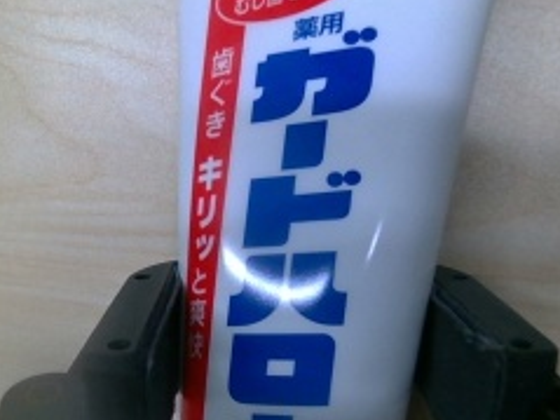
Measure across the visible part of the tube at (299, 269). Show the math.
Actual size ≈ 3.8 cm
Edge pixels: (182, 269), (433, 270)
Size in the image = √((433 - 182)² + (270 - 269)²) = 251 px
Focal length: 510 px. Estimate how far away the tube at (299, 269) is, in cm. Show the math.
Depth = focal length · actual size / size in the image = 510 · 3.8 / 251 = 7.7 cm
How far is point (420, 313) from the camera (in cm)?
7.5
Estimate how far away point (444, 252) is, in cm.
10.3
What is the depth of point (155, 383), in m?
0.073
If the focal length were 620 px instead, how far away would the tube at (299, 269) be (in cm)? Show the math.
Depth = focal length · actual size / size in the image = 620 · 3.8 / 251 = 9.4 cm
